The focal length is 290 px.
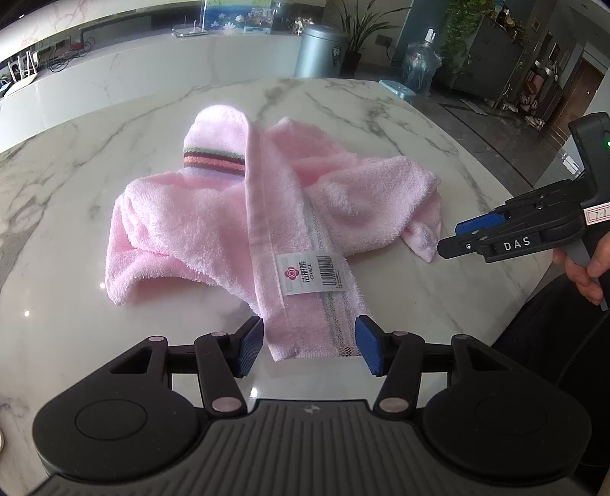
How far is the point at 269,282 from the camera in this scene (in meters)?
0.175

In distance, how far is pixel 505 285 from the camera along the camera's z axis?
0.298 meters

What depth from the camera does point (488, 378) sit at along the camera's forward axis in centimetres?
6.1

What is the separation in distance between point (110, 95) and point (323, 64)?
3.659ft

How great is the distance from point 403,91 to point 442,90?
1.189 meters

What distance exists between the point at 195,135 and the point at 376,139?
0.985ft

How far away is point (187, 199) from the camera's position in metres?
0.189

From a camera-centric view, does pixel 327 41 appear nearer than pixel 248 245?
No

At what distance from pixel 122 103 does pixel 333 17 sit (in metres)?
1.750

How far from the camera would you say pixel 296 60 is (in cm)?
139.0

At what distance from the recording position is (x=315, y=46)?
117.5 centimetres

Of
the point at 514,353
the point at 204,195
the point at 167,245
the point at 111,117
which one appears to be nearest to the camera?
the point at 167,245

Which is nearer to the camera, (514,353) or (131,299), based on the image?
(131,299)

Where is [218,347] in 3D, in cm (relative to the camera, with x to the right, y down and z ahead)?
(-3.1, 3.2, 9.0)

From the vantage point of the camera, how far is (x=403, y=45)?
1855 mm

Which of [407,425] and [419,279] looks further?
[419,279]

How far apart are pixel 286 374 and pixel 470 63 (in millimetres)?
2960

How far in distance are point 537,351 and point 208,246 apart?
0.318m

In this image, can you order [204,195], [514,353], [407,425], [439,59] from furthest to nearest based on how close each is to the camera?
[439,59] > [514,353] > [204,195] > [407,425]

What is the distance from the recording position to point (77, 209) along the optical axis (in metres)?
0.231

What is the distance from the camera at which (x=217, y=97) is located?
416mm

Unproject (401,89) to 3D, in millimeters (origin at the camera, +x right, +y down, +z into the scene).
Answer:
(548, -993, 1451)

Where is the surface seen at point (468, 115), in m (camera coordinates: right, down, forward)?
(1.438, -1.259, 2.075)
